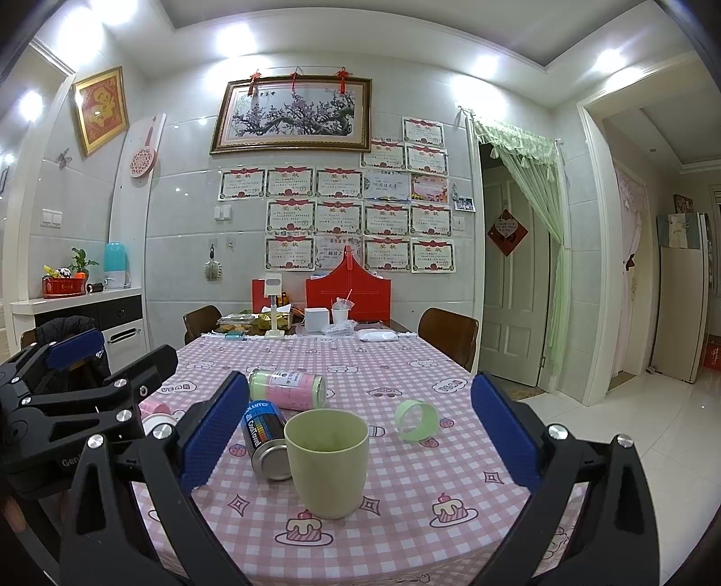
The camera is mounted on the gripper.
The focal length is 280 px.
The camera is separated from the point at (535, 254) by 201.8 centimeters.
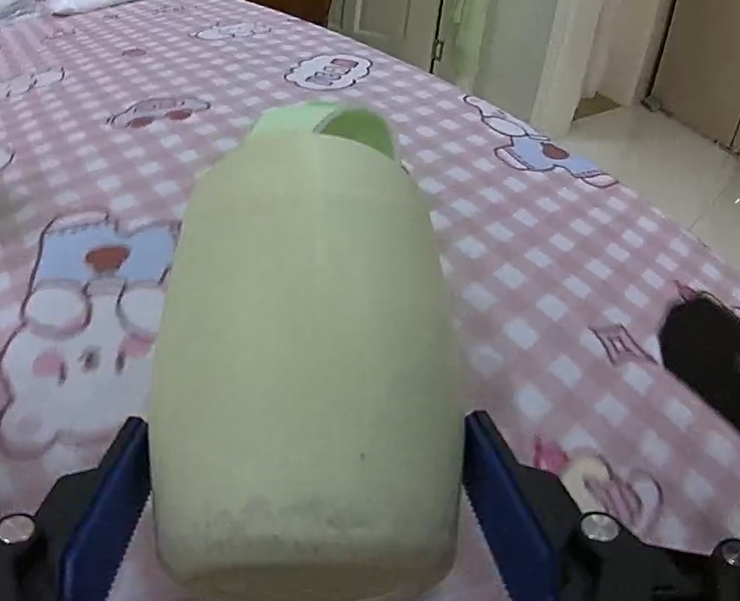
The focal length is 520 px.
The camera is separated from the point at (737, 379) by 8.3 centimeters.
